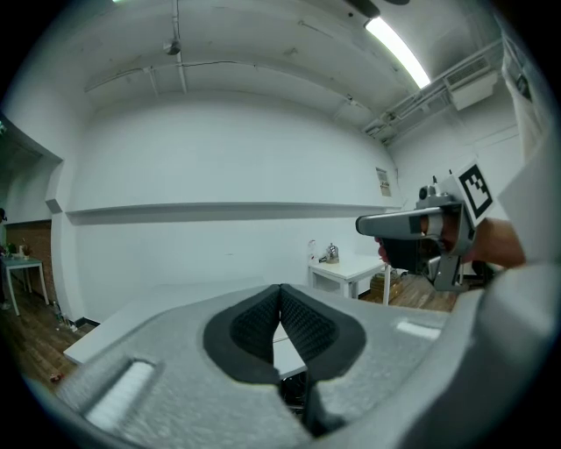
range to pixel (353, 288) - 1.76 m
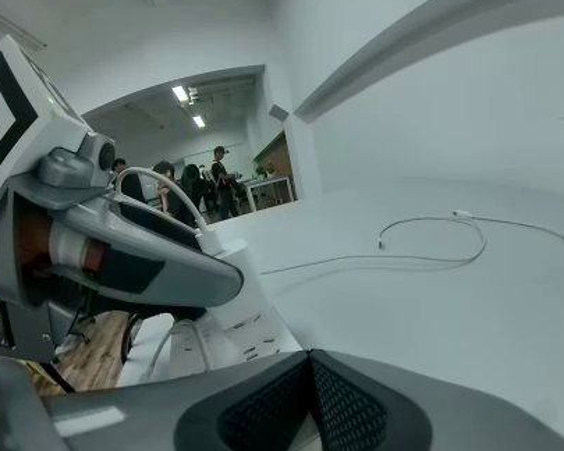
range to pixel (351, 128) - 1.57 m
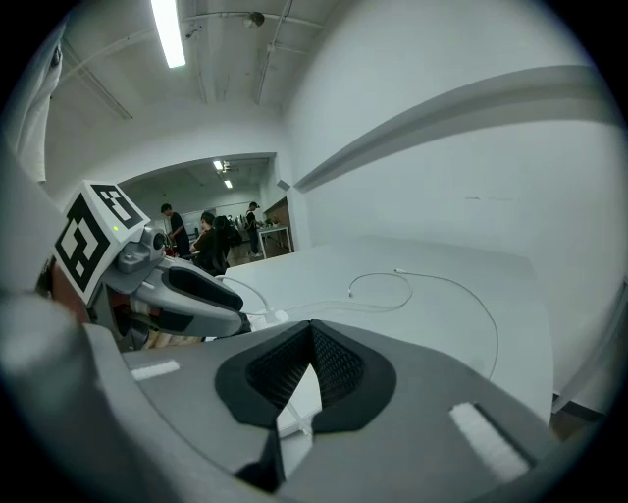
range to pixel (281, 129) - 2.26 m
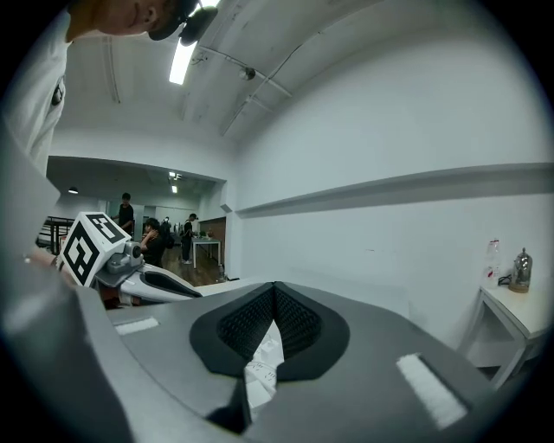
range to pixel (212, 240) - 3.71 m
